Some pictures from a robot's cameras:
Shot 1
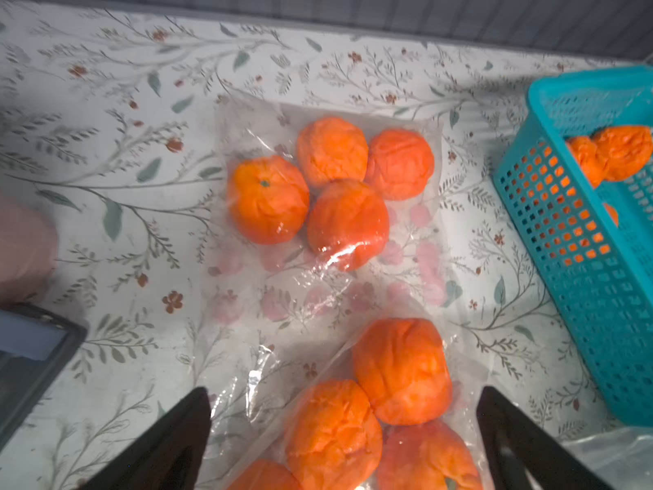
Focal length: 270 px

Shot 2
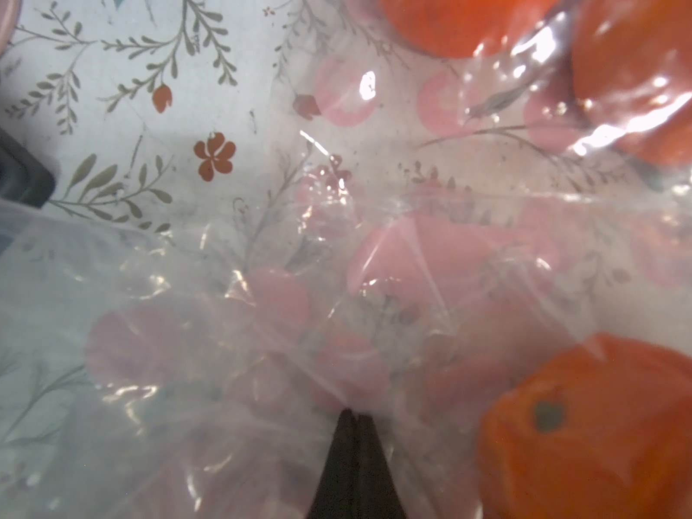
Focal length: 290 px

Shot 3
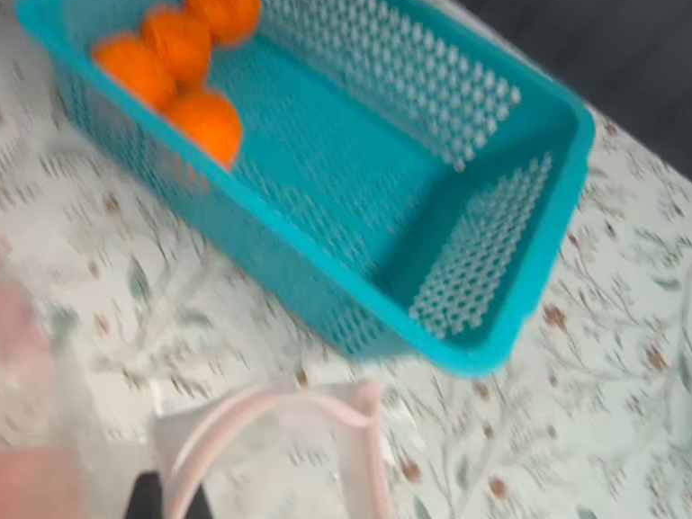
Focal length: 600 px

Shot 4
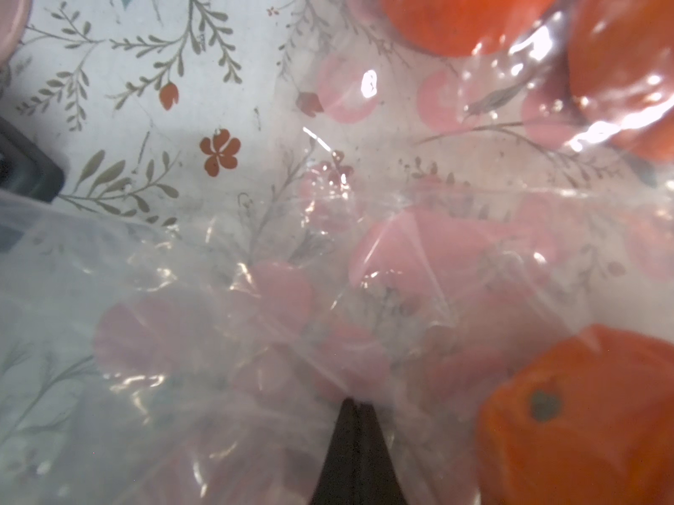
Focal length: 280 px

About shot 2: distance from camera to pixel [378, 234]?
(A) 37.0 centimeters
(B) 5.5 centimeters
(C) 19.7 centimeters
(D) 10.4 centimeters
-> D
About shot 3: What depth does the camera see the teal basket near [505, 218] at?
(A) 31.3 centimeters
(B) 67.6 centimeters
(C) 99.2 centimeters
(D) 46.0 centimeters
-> D
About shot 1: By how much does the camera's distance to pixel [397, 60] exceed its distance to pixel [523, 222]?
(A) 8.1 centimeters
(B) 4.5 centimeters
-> A
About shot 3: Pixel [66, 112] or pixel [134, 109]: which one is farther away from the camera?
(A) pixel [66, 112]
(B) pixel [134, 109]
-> A
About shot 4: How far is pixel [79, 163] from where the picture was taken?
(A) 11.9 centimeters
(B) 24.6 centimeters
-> A
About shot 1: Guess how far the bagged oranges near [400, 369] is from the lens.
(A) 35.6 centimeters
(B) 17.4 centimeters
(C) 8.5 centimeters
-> B
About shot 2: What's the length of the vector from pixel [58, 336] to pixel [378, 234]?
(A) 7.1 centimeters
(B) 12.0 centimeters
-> B
